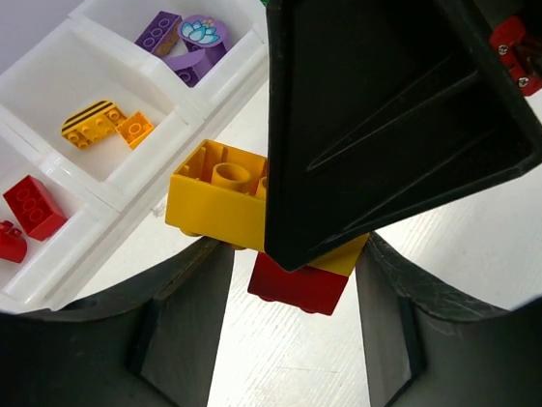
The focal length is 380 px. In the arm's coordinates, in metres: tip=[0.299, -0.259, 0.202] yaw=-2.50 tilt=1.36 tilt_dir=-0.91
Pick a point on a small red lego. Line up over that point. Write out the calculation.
Small red lego: pixel (14, 247)
Spot straight below the gripper: (291, 234)
Error right in the image ≈ -0.298 m
Error up in the image ≈ 0.061 m (as if seen from straight overhead; perspective puts the point's pixel below the landing spot)
Image right, in the arm's axes = (cos(yaw), sin(yaw)) = (cos(-2.50), sin(-2.50)) = (-0.801, -0.598)
Image up, in the arm's axes = (-sin(yaw), cos(yaw)) = (0.598, -0.801)
Move = error right × image right + error up × image up = -0.298 × (-0.801, -0.598) + 0.061 × (0.598, -0.801) = (0.275, 0.129) m
New position = tip + move = (0.299, -0.259) + (0.275, 0.129) = (0.574, -0.130) m
Length of the move = √(0.275² + 0.129²) = 0.304 m
Lined up before moving (within 0.02 m)? 0.304 ≥ 0.02, so no
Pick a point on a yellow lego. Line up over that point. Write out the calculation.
Yellow lego: pixel (136, 128)
Spot straight below the gripper: (291, 234)
Error right in the image ≈ -0.192 m
Error up in the image ≈ 0.183 m
Image right, in the arm's axes = (cos(yaw), sin(yaw)) = (cos(-2.50), sin(-2.50)) = (-0.801, -0.598)
Image up, in the arm's axes = (-sin(yaw), cos(yaw)) = (0.598, -0.801)
Move = error right × image right + error up × image up = -0.192 × (-0.801, -0.598) + 0.183 × (0.598, -0.801) = (0.263, -0.032) m
New position = tip + move = (0.299, -0.259) + (0.263, -0.032) = (0.562, -0.291) m
Length of the move = √(0.263² + (-0.032)²) = 0.265 m
Lined up before moving (within 0.02 m)? 0.265 ≥ 0.02, so no
